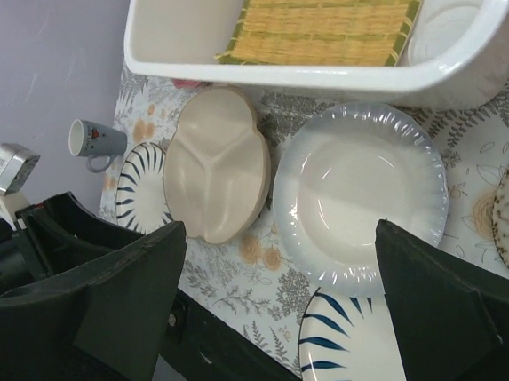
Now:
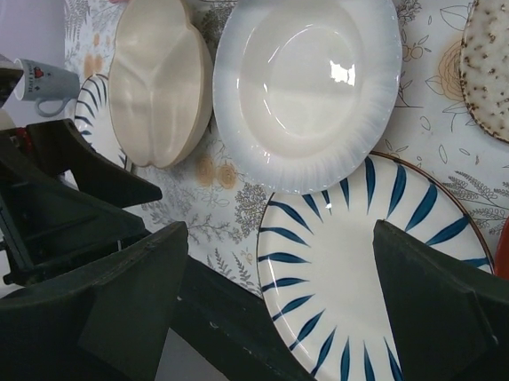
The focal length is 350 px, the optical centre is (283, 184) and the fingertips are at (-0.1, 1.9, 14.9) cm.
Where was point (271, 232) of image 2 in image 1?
[314, 318]
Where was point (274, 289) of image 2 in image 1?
[311, 370]
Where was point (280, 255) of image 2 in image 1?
[320, 340]
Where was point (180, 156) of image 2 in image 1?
[231, 236]
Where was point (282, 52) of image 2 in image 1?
[339, 169]
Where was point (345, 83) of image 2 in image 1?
[395, 208]
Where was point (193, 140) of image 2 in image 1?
[247, 226]
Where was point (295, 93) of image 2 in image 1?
[347, 206]
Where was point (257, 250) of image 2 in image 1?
[299, 333]
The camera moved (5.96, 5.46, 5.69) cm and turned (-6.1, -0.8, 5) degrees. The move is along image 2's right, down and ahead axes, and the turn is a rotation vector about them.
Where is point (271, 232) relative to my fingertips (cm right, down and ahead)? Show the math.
Match in image 1: (314, 318)
Lens distortion: small
With the camera's turn undone = (314, 318) rotated by (6.1, 0.8, -5) degrees = (327, 274)
Parallax in x = 327 - 271 = 56 px
Pixels from centre = 327 - 283 = 44 px
Depth = (focal length × move right - pixels from centre × move ahead) / parallax = (350 × 5.96 - 44 × 5.69) / 56 = (2086 - 250.36) / 56 = 1835.64 / 56 = 32.8 cm
Right of the camera = (x - centre x) × depth / focal length = (271 - 283) × 32.8 / 350 = -1.1 cm
Down from the camera = (y - centre y) × depth / focal length = (232 - 184) × 32.8 / 350 = 4.5 cm
Offset = (right, down, depth) - fingertips = (-1.1, 4.5, 32.8) - (-0.1, 1.9, 14.9) = (-1.0, 2.6, 17.9) cm
Is that point where the fingertips would close? no
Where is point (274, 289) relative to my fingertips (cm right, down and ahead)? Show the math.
Match in image 1: (311, 370)
Lens distortion: small
With the camera's turn undone = (311, 370) rotated by (6.1, 0.8, -5) degrees = (328, 322)
Parallax in x = 328 - 274 = 54 px
Pixels from centre = 328 - 283 = 45 px
Depth = (focal length × move right - pixels from centre × move ahead) / parallax = (350 × 5.96 - 45 × 5.69) / 54 = (2086 - 256.05) / 54 = 1829.95 / 54 = 33.9 cm
Right of the camera = (x - centre x) × depth / focal length = (274 - 283) × 33.9 / 350 = -0.9 cm
Down from the camera = (y - centre y) × depth / focal length = (289 - 184) × 33.9 / 350 = 10.2 cm
Offset = (right, down, depth) - fingertips = (-0.9, 10.2, 33.9) - (-0.1, 1.9, 14.9) = (-0.8, 8.3, 19.0) cm
Is that point where the fingertips would close? no
